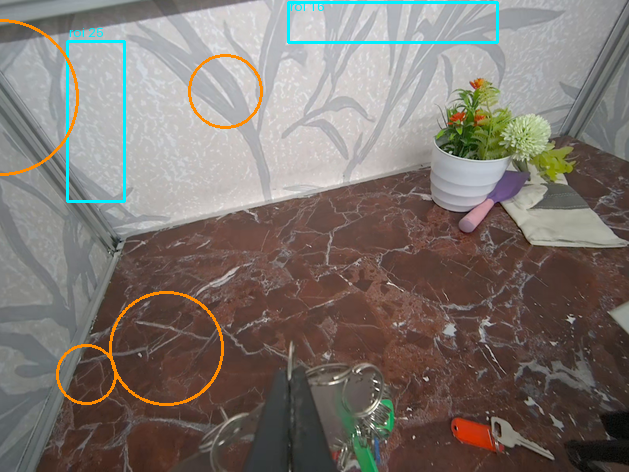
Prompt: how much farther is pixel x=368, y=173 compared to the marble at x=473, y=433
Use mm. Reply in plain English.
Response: Estimated 398 mm.

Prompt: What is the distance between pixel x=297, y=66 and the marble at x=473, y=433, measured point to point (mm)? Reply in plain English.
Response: 580 mm or so.

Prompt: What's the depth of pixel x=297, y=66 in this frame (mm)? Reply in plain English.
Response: I'd say 509 mm.

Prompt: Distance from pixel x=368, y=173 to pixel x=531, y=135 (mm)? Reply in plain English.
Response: About 328 mm apart.

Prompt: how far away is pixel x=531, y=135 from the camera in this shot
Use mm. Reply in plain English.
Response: About 434 mm from the camera.

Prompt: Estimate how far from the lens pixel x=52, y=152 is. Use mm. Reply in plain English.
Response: 452 mm or so.

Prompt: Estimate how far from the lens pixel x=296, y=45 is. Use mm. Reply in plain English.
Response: I'd say 487 mm.

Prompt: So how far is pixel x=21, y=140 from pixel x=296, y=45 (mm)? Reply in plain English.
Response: Roughly 512 mm.

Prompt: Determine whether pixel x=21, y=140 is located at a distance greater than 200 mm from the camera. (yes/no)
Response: yes

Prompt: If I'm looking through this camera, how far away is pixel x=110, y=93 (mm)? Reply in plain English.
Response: Around 441 mm.

